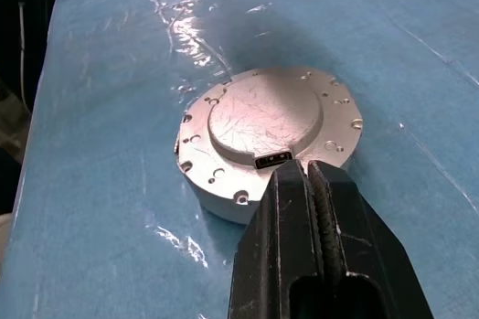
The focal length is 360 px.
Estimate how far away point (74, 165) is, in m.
0.24
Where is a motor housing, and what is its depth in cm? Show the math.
Position in the image: (214, 200)
Opposite edges: (188, 180), (344, 86)
Size in the image = √((344 - 188)² + (180 - 86)²) = 182 px
True size ≈ 9.1 cm
Distance = focal length × true size / size in the image = 360 × 9.1 / 182 = 18.0 cm
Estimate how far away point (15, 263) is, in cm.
19.3
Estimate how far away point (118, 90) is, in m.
0.30
